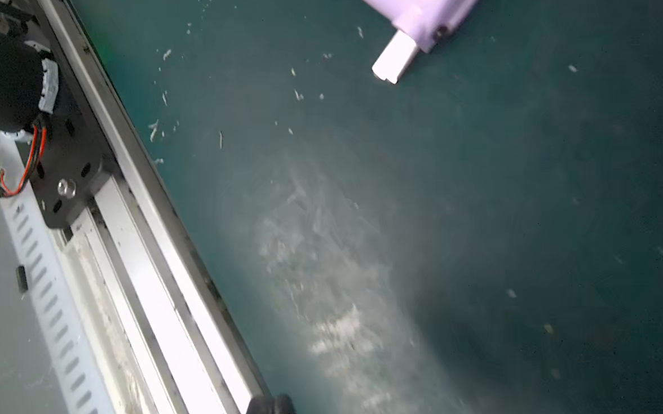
- Camera-to-spot at (75, 405) range?
A: 312 millimetres
B: 222 millimetres
C: 158 millimetres
D: 439 millimetres
- B: 222 millimetres
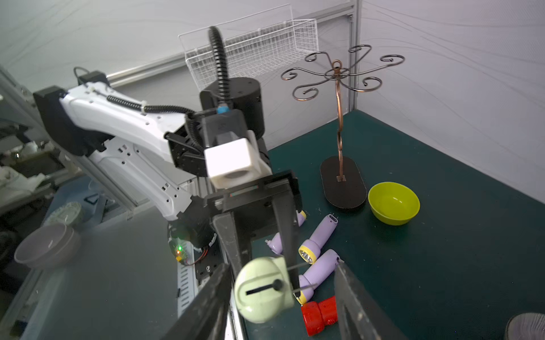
- Camera-to-spot at (106, 38) range?
A: 507 millimetres
B: 335 millimetres
C: 768 millimetres
- A: 507 millimetres
